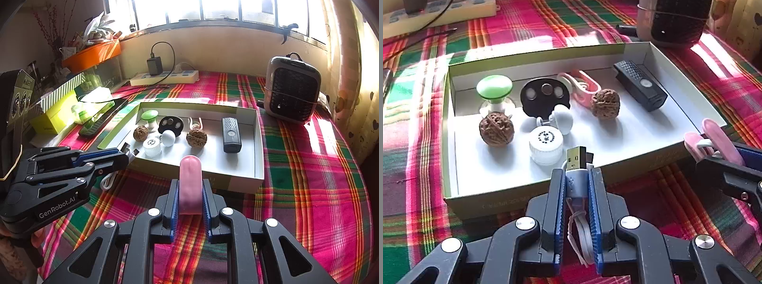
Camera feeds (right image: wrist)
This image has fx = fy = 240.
I'd like to know the width of the white cap at (546, 146). Round it.
Answer:
That'd be about 1 inch.
Between the white cap at (546, 146) and the pink clip at (581, 86), which is further from where the shot was taken?
Answer:
The pink clip, it's more distant.
Which is nearer to the camera, would you say: the black remote at (640, 84) or the grey fan heater at (674, 4)?
Answer:
Should be the black remote.
